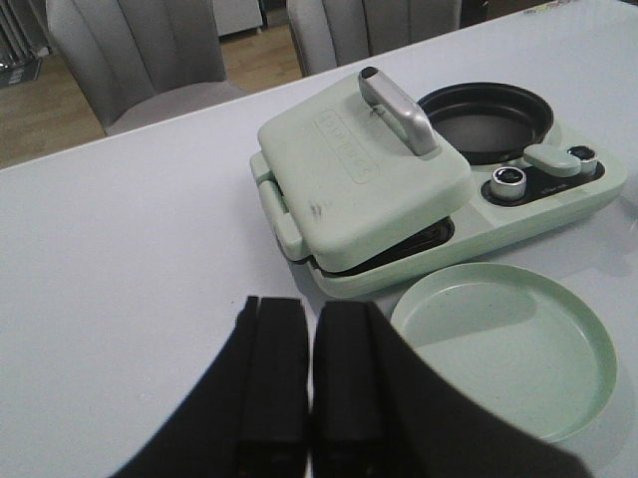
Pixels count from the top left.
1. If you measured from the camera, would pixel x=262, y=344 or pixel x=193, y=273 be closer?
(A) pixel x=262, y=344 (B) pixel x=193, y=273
(A) pixel x=262, y=344
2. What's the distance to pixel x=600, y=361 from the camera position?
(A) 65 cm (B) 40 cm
(B) 40 cm
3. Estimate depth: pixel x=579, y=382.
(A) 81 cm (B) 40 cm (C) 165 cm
(B) 40 cm
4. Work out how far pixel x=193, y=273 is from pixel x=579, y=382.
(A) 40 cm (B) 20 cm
(A) 40 cm
